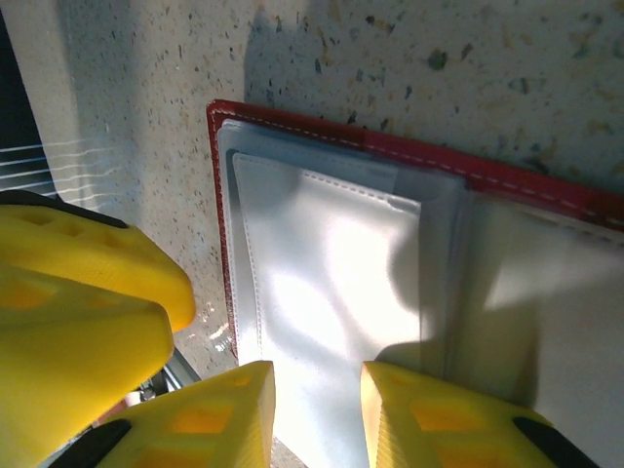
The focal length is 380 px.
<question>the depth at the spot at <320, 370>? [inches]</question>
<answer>4.2 inches from the camera.</answer>
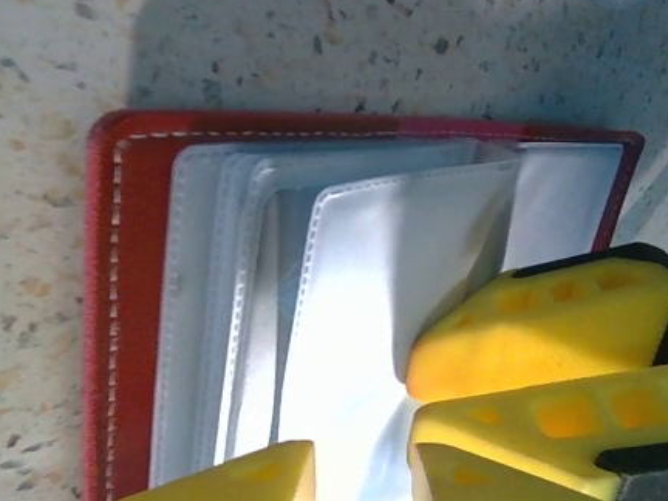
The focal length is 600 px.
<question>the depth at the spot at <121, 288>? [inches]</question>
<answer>3.4 inches from the camera.</answer>
